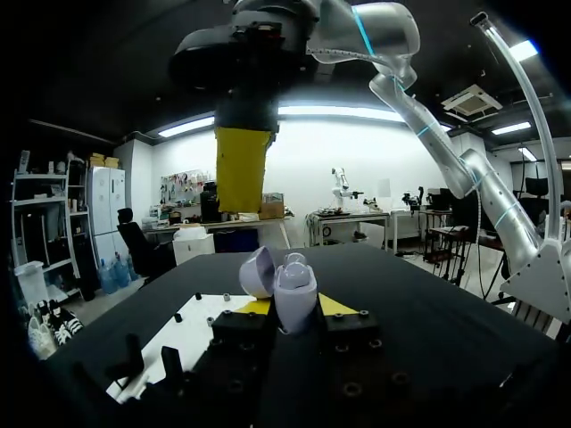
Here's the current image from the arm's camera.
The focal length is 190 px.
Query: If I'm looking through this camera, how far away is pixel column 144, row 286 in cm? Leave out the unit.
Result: 34.3
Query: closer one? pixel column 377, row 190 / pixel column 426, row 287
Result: pixel column 426, row 287
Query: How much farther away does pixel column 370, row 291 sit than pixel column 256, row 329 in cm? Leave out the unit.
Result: 25.1
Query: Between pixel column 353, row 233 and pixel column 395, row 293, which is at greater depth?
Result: pixel column 353, row 233
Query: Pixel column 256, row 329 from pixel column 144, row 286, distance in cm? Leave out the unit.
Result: 47.9
